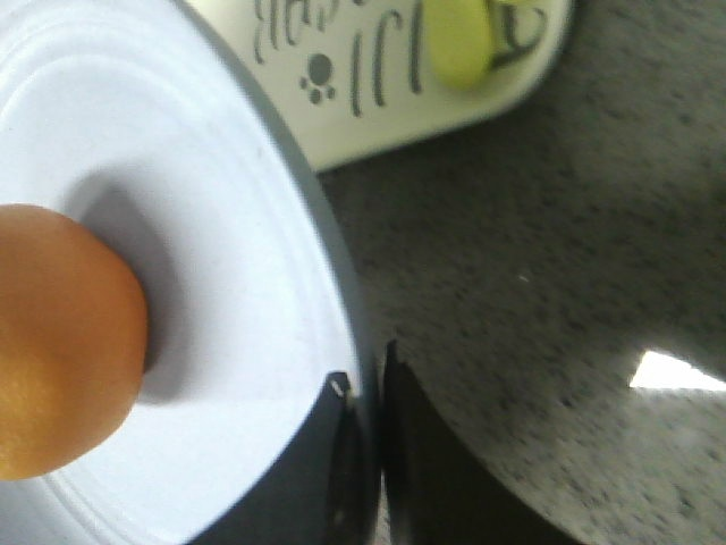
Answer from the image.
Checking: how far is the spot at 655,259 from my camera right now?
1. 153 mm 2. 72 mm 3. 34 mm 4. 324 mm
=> 1
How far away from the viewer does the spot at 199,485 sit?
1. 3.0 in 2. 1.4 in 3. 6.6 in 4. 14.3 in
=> 3
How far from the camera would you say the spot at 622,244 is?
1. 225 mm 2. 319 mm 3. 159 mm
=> 3
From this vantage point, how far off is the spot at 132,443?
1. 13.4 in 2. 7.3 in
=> 2
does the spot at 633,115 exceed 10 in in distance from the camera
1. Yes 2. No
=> 2
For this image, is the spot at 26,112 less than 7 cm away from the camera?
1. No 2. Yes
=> 1
